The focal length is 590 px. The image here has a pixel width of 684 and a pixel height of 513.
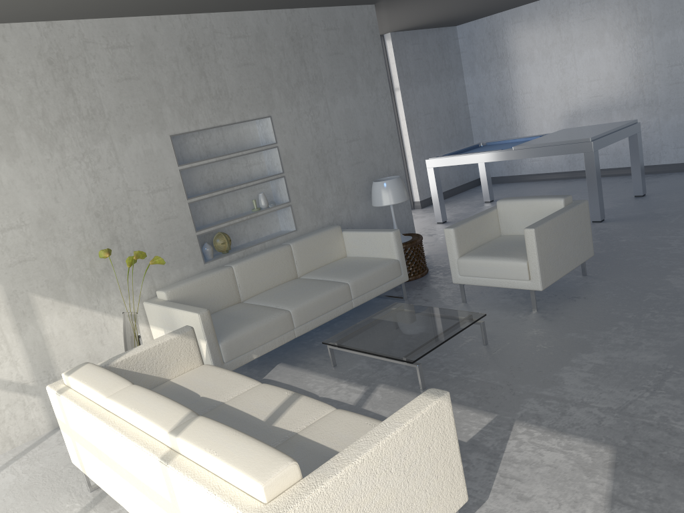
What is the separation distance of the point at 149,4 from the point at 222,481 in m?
3.23

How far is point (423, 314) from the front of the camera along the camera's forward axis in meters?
3.94

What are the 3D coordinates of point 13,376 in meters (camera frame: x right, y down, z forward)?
(-2.03, 0.74, 3.67)

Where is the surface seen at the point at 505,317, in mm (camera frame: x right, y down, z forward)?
(1133, 422, 4091)

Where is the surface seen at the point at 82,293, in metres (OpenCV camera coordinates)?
(-1.72, 0.25, 3.93)

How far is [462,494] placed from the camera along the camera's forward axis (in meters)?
2.10

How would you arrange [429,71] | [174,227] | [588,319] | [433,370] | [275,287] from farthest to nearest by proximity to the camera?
[429,71] > [275,287] > [174,227] > [588,319] > [433,370]

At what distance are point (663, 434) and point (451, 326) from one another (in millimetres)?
1353

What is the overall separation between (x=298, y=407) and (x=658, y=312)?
242cm

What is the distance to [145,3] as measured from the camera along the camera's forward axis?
3.79m

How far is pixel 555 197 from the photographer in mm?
4391

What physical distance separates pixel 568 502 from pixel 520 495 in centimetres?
18

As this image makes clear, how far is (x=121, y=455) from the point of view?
229cm

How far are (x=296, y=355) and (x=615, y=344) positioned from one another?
6.81 feet

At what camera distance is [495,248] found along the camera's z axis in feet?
14.5

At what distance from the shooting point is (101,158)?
398 centimetres

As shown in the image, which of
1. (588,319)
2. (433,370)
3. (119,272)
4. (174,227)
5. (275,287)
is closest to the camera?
(433,370)

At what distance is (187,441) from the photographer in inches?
76.5

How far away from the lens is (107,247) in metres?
4.03

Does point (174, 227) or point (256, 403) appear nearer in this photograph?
point (256, 403)

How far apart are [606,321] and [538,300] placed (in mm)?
624

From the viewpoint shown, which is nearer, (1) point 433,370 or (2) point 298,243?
(1) point 433,370

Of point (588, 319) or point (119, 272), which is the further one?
point (119, 272)
